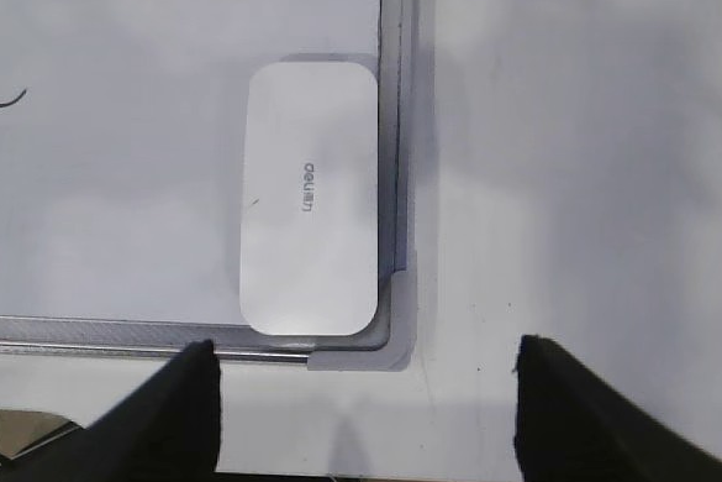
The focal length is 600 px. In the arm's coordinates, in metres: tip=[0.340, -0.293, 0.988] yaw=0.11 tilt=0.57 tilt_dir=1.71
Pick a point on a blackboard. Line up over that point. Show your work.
Blackboard: pixel (398, 162)
Where the gripper would land: (364, 356)
Gap right in the picture ≈ 0.017 m
Gap up in the picture ≈ 0.095 m
Picture right, in the arm's axes = (cos(yaw), sin(yaw)) = (cos(0.11), sin(0.11)) = (0.994, 0.110)
Picture up, in the arm's axes = (-sin(yaw), cos(yaw)) = (-0.110, 0.994)
Move = gap right × picture right + gap up × picture up = 0.017 × (0.994, 0.110) + 0.095 × (-0.110, 0.994) = (0.006, 0.096) m
Target = tip + move = (0.340, -0.293) + (0.006, 0.096) = (0.346, -0.197) m
Distance to move = √(0.006² + 0.096²) = 0.096 m
Lined up to begin with (within 0.02 m)? 0.096 ≥ 0.02, so no
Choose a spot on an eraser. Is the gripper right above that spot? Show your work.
Eraser: pixel (309, 199)
Where the gripper would land: (364, 356)
Gap right in the picture ≈ -0.024 m
Gap up in the picture ≈ 0.069 m
Picture right, in the arm's axes = (cos(yaw), sin(yaw)) = (cos(0.11), sin(0.11)) = (0.994, 0.110)
Picture up, in the arm's axes = (-sin(yaw), cos(yaw)) = (-0.110, 0.994)
Move = gap right × picture right + gap up × picture up = -0.024 × (0.994, 0.110) + 0.069 × (-0.110, 0.994) = (-0.031, 0.066) m
Target = tip + move = (0.340, -0.293) + (-0.031, 0.066) = (0.309, -0.227) m
Distance to move = √((-0.031)² + 0.066²) = 0.073 m
Lined up (within 0.02 m)? 0.073 ≥ 0.02, so no
